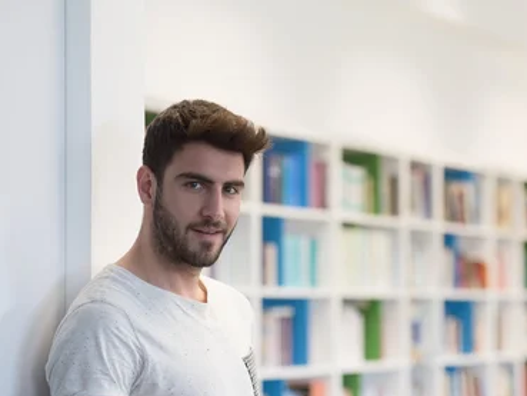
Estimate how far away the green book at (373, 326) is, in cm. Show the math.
Endpoints: (371, 300), (374, 360)
Physical size: about 32.6 cm
Size in the image = sqrt((374 - 371)^2 + (360 - 300)^2) = 60 px
Focal length: about 1360 px
Depth = focal length * physical size / size in the image = 1360 * 32.6 / 60 = 738.9 cm
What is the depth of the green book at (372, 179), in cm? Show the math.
Endpoints: (369, 152), (369, 210)
Physical size: about 31.9 cm
Size in the image = 210 - 152 = 58 px
Depth = focal length * physical size / size in the image = 1360 * 31.9 / 58 = 748.0 cm
